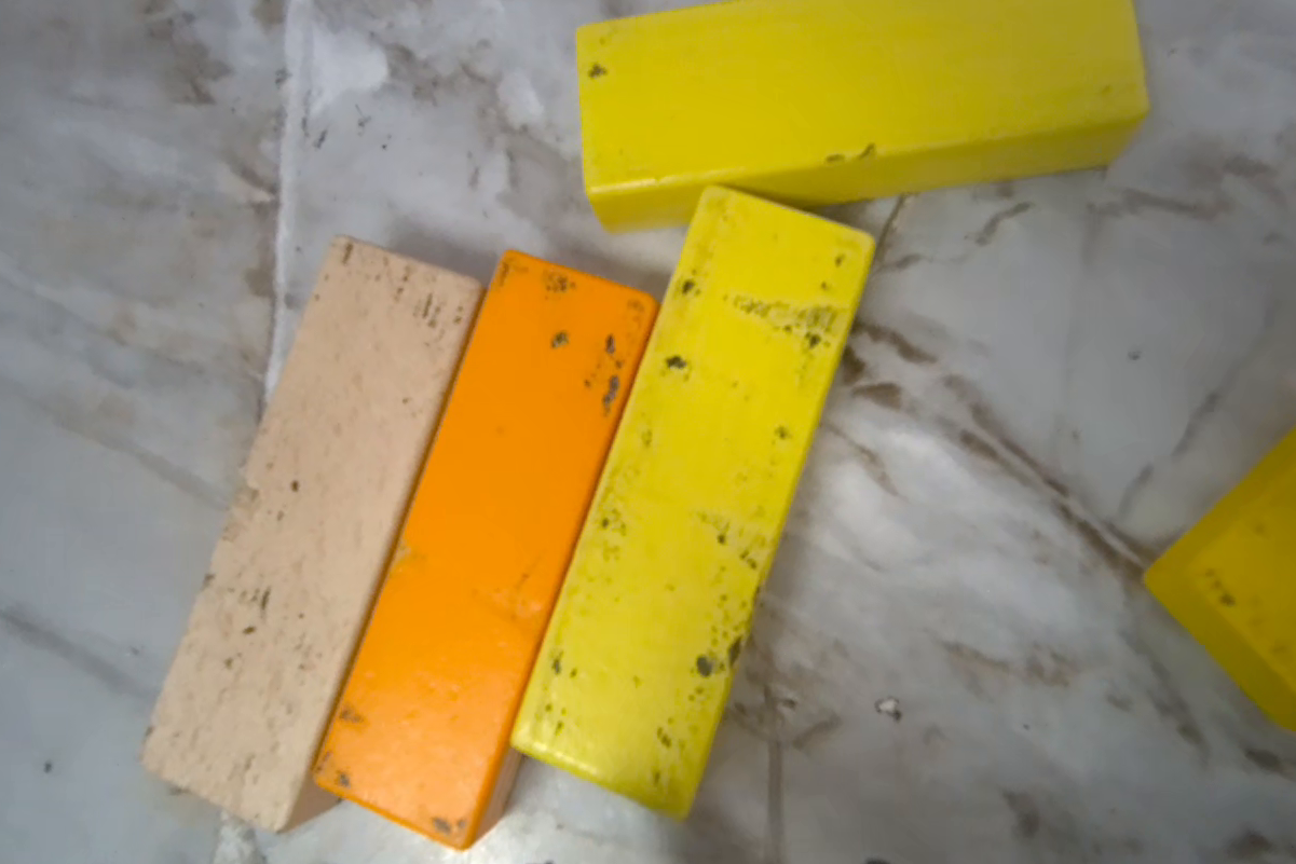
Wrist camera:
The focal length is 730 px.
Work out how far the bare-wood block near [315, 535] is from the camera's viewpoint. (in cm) 12.2
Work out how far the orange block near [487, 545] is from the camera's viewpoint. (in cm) 11.9
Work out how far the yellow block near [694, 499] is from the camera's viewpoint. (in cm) 11.5
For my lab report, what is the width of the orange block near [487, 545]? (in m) 0.029
